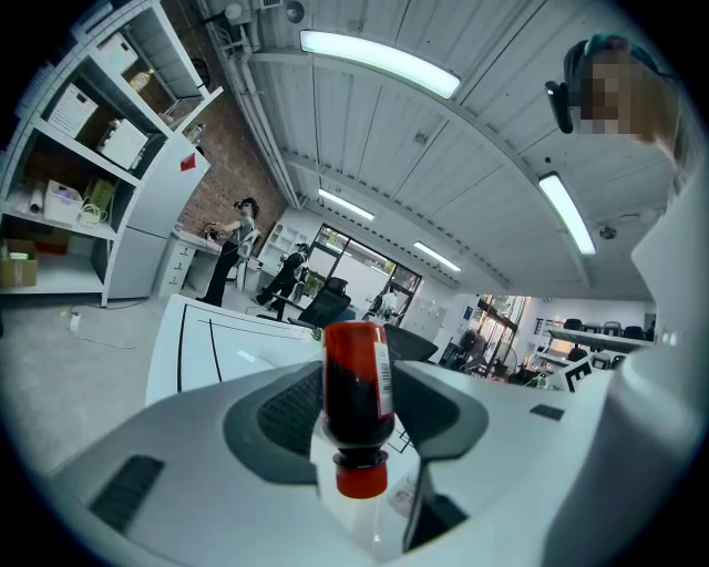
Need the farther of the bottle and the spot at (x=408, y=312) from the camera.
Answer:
the spot at (x=408, y=312)
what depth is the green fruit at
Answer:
not in view
